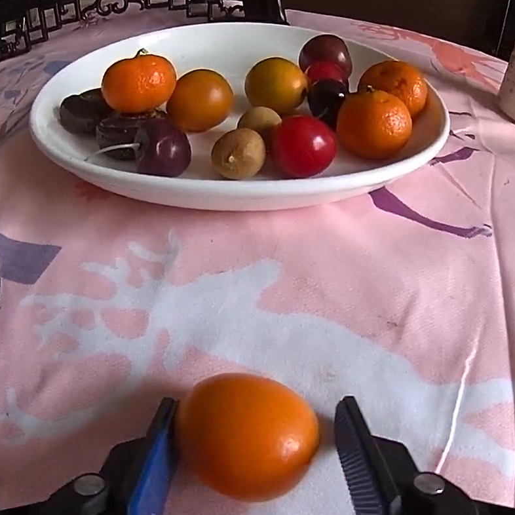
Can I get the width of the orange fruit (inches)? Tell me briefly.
About 1.6 inches, judging by the image.
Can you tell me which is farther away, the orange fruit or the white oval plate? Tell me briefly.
My answer is the white oval plate.
